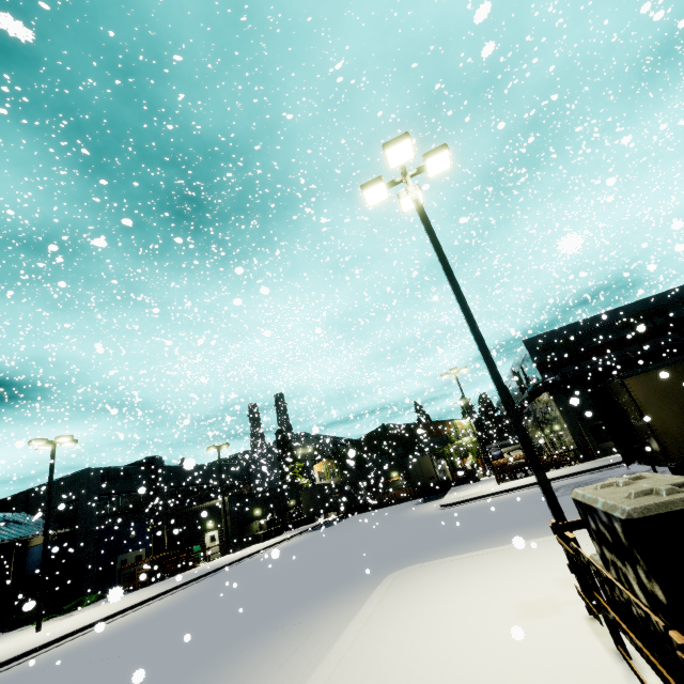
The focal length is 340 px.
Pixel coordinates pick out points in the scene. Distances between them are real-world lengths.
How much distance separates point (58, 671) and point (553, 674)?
14701mm

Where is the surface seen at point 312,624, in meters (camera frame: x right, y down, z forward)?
(-0.75, 7.21, 8.72)

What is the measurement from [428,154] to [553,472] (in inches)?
1015

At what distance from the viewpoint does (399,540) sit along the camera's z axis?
1706 cm

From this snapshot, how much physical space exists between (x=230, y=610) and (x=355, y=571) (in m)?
4.71

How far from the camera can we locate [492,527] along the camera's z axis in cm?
1420

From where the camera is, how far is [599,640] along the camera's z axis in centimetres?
446

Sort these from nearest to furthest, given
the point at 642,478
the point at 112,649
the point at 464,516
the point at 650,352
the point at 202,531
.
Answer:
the point at 642,478, the point at 112,649, the point at 464,516, the point at 650,352, the point at 202,531

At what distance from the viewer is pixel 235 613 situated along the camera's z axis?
11.8 meters

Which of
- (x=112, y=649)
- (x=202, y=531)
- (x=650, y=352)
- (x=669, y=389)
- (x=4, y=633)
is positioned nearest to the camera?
(x=669, y=389)

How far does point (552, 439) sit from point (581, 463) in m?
11.0

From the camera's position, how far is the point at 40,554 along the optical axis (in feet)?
96.8

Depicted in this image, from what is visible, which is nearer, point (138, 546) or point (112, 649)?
point (112, 649)

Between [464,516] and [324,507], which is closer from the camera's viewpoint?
[464,516]

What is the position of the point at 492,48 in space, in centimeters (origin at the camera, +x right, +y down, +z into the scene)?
(183, -358, 417)

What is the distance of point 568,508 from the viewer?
13891 mm

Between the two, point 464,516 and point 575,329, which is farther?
point 575,329

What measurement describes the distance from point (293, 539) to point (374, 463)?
1992cm

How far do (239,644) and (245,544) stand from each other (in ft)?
93.9

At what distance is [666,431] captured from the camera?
9.91m

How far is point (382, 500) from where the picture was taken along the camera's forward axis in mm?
48062

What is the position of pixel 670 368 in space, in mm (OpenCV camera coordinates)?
(9880, 787, 10281)

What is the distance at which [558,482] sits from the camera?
71.5 ft
